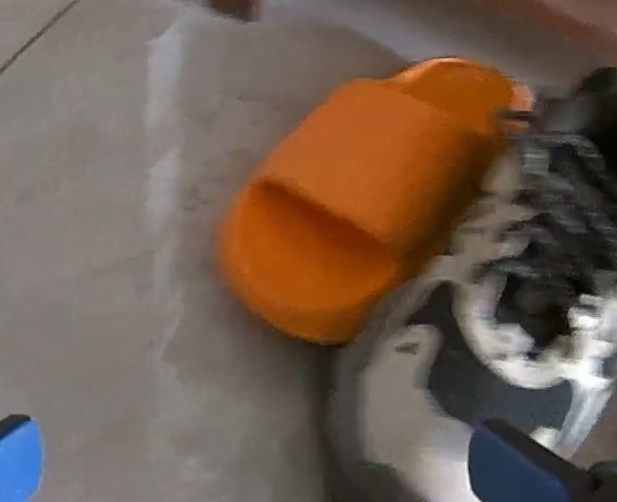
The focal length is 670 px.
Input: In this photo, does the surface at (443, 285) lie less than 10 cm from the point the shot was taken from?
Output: no
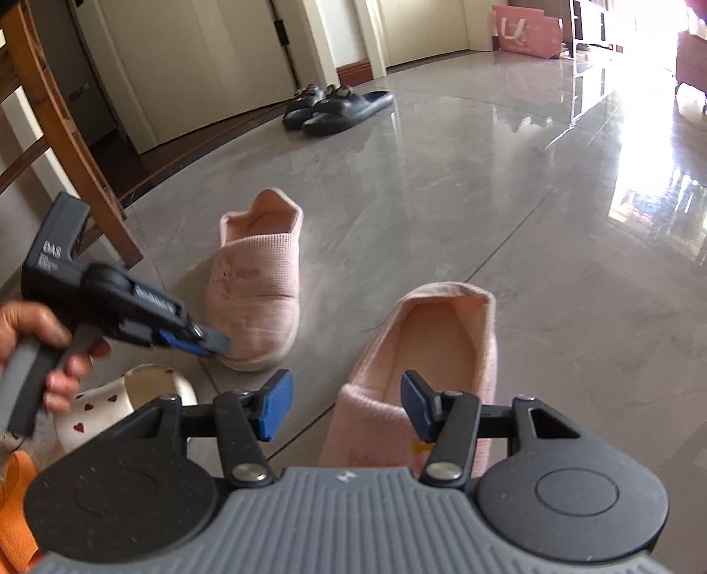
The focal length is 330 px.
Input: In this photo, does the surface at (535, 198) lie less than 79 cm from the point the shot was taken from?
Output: yes
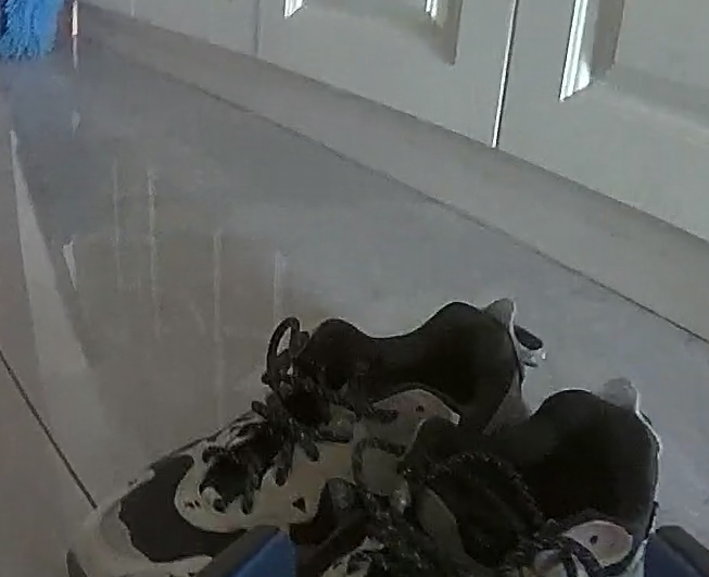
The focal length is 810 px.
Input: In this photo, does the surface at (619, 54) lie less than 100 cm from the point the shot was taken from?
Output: yes
